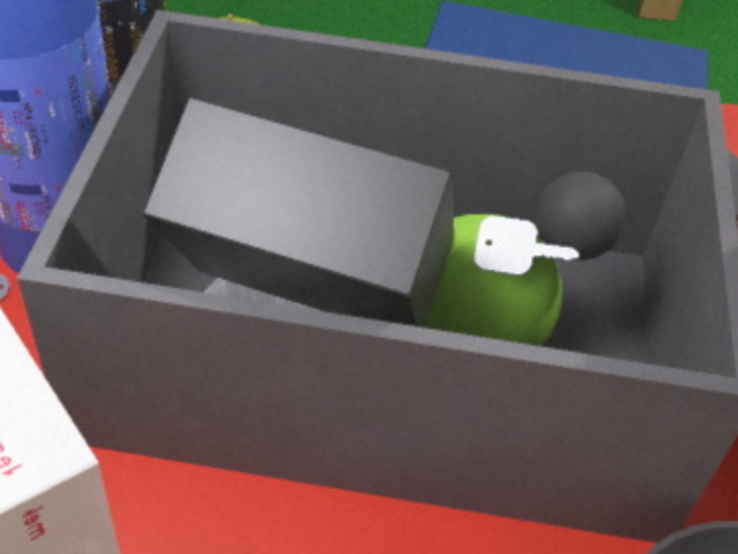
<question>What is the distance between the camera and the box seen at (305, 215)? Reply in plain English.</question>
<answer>I'd say 40.9 cm.</answer>
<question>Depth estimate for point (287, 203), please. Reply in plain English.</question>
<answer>The depth is 41.1 cm.</answer>
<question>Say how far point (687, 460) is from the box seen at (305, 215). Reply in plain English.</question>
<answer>Around 19.4 cm.</answer>
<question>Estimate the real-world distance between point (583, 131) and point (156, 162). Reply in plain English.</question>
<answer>23.4 cm or so.</answer>
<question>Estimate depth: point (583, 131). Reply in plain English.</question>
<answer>It's roughly 55.4 cm from the lens.</answer>
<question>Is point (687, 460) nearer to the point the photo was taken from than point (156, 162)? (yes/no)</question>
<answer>yes</answer>
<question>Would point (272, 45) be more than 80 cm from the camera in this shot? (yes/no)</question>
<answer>no</answer>
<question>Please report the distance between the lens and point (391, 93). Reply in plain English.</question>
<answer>Roughly 55.5 cm.</answer>
